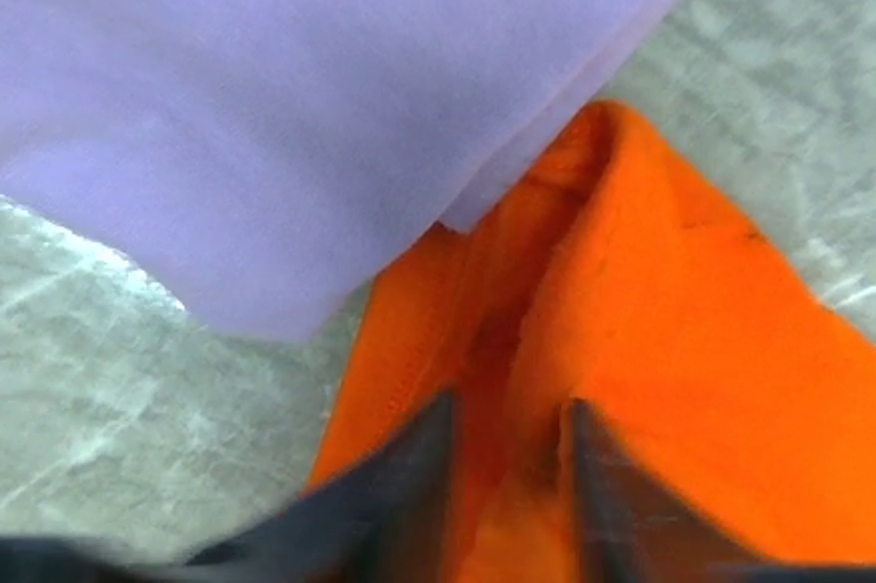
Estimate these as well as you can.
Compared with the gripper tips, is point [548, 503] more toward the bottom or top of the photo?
bottom
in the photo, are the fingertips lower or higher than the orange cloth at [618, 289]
lower
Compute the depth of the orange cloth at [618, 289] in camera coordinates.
171 mm
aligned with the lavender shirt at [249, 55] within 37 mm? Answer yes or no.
no
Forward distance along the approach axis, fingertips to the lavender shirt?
25 mm
